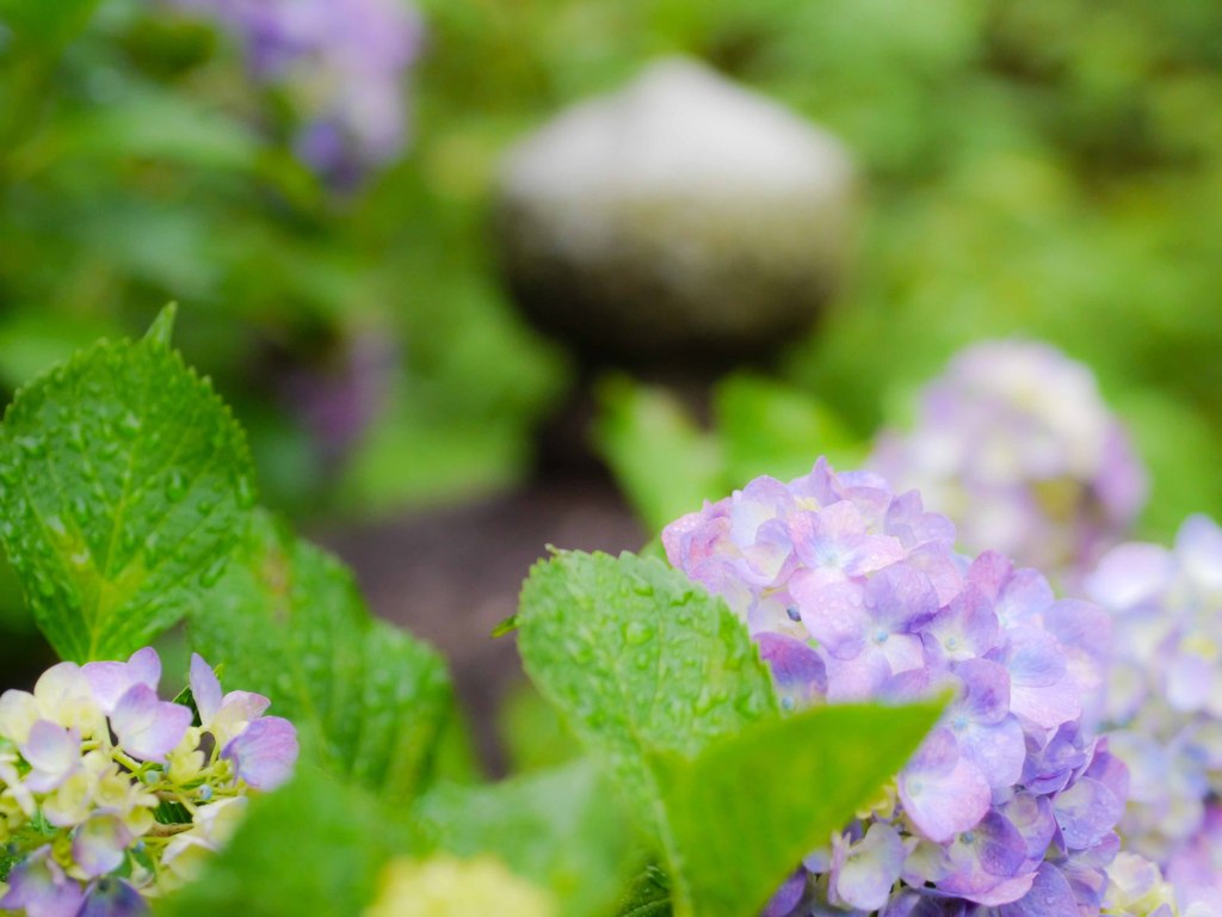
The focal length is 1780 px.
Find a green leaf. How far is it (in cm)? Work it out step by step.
Location: (326, 660)
Edges: (232, 565), (429, 773)
Size in the image = √((429 − 232)² + (773 − 565)²) = 286 px
Real size ≈ 9.0 cm
Depth = focal length × real size ÷ size in the image = 1780 × 9.0 ÷ 286 = 56.0 cm
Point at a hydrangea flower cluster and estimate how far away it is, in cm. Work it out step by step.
Location: (1019, 456)
Edges: (921, 400), (1131, 519)
Size in the image = √((1131 − 921)² + (519 − 400)²) = 241 px
Real size ≈ 12.7 cm
Depth = focal length × real size ÷ size in the image = 1780 × 12.7 ÷ 241 = 93.8 cm
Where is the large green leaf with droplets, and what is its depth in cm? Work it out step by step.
Location: (639, 664)
Edges: (532, 568), (721, 734)
Size in the image = √((721 − 532)² + (734 − 568)²) = 252 px
Real size ≈ 6.7 cm
Depth = focal length × real size ÷ size in the image = 1780 × 6.7 ÷ 252 = 47.3 cm
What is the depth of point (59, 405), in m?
0.51
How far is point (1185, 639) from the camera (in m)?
0.61
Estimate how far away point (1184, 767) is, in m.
0.59
